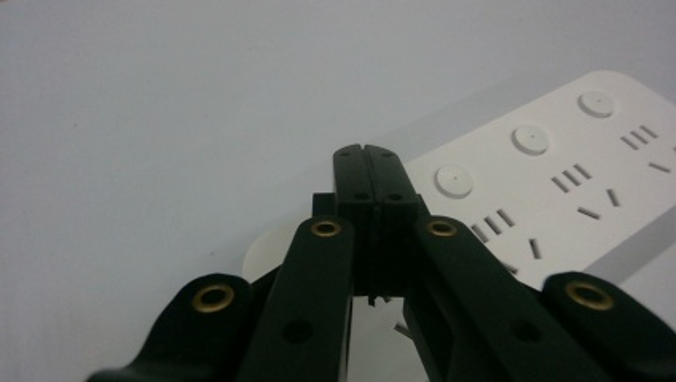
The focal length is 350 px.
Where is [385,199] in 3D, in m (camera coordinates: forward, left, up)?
(0.086, -0.012, -0.002)

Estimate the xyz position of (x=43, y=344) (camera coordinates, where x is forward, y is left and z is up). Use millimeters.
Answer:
(136, 116, -61)

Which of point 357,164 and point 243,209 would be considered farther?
point 243,209

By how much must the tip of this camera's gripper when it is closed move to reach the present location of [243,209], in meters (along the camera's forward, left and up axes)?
(0.055, 0.056, -0.007)

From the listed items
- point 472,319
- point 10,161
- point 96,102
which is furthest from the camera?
point 96,102

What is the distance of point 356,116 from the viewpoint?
0.649ft

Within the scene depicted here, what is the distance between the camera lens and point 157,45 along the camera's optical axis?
0.233 m

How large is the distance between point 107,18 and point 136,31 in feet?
0.100

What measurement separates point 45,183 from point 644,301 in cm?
28.4

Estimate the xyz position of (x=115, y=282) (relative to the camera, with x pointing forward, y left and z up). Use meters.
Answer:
(0.148, 0.096, -0.039)

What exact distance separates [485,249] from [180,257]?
0.132 meters

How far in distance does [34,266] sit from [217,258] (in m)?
0.081

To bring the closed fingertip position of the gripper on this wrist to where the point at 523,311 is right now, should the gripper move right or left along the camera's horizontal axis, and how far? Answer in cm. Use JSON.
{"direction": "right", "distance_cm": 2.0}

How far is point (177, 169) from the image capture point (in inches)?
7.05

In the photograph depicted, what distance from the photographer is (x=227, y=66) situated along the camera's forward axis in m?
0.221

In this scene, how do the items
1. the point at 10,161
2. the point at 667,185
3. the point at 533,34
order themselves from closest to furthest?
the point at 667,185 → the point at 10,161 → the point at 533,34

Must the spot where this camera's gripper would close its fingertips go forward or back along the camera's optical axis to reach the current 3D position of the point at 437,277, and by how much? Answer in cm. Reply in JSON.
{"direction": "back", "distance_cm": 4.6}

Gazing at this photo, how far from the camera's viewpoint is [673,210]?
0.166 metres

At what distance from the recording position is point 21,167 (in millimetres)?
180

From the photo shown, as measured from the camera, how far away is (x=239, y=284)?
0.065 m

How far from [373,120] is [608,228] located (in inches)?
4.68

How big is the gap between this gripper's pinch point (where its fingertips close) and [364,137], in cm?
8.5

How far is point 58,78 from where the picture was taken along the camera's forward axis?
21.6 centimetres

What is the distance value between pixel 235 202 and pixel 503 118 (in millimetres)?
131

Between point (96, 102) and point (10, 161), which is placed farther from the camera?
point (96, 102)

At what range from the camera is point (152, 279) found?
14.9 centimetres

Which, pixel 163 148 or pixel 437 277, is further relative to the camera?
pixel 163 148
